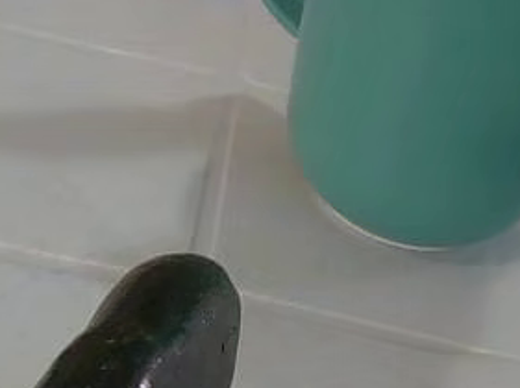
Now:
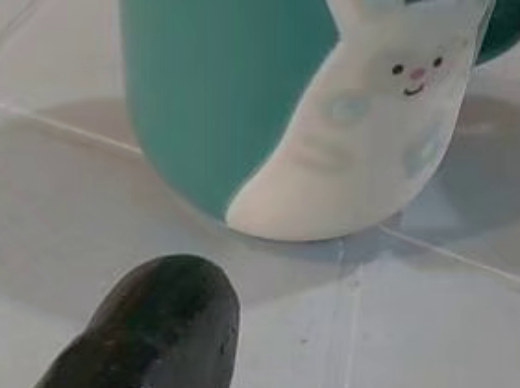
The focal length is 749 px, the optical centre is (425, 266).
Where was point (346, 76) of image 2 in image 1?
moved
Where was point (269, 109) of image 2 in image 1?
moved
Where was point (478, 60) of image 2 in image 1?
moved
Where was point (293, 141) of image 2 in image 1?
moved
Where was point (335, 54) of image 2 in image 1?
moved
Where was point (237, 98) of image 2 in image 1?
moved
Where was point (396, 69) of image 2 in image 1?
moved
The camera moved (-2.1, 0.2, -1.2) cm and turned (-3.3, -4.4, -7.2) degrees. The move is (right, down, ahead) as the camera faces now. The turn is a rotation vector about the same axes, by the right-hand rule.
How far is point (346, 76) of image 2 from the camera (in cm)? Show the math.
Match in image 1: it moved, so can't triangulate
Depth ≈ 14.0 cm
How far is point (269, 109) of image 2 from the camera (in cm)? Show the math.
Match in image 1: it moved, so can't triangulate
Depth ≈ 14.6 cm
